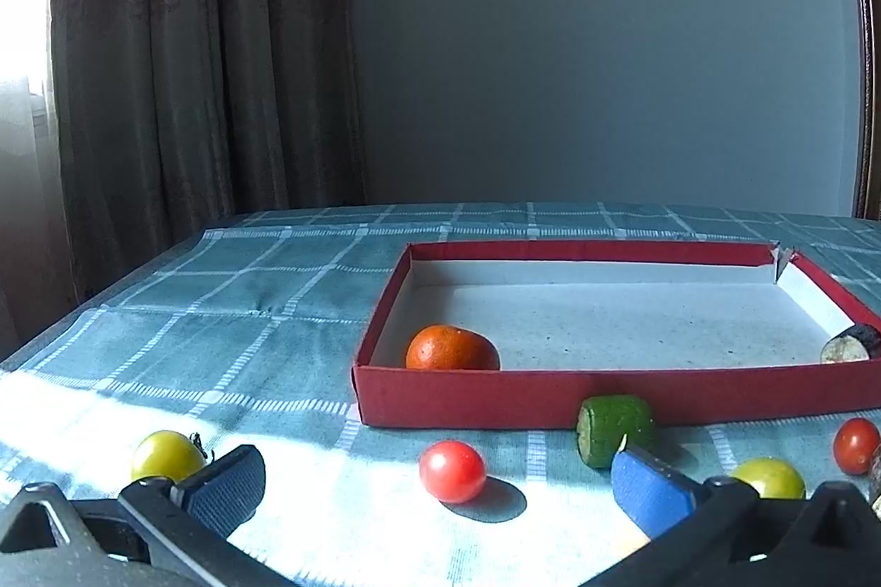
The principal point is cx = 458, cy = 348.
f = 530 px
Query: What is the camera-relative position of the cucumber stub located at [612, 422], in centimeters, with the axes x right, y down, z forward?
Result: (7.2, 4.2, 21.0)
